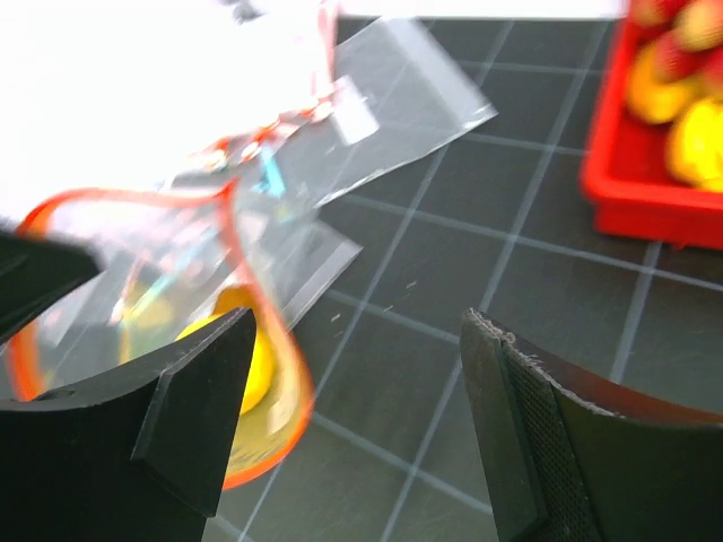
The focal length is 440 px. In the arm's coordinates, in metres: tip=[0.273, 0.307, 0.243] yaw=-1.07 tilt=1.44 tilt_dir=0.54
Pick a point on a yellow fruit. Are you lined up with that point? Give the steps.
Yellow fruit: pixel (656, 102)
Where the gripper would land if lowered vertically: (457, 444)
Offset right in the image ≈ 0.201 m
Offset up in the image ≈ 0.249 m
Image right, in the arm's axes = (cos(yaw), sin(yaw)) = (cos(-1.07), sin(-1.07)) = (0.480, -0.877)
Image up, in the arm's axes = (-sin(yaw), cos(yaw)) = (0.877, 0.480)
Move = offset right · image right + offset up · image up = 0.201 · (0.480, -0.877) + 0.249 · (0.877, 0.480) = (0.315, -0.057) m
Goal = tip + move = (0.273, 0.307) + (0.315, -0.057) = (0.588, 0.250) m
Distance to move = √(0.315² + (-0.057)²) = 0.320 m
Lined up (within 0.02 m)? 0.320 ≥ 0.02, so no
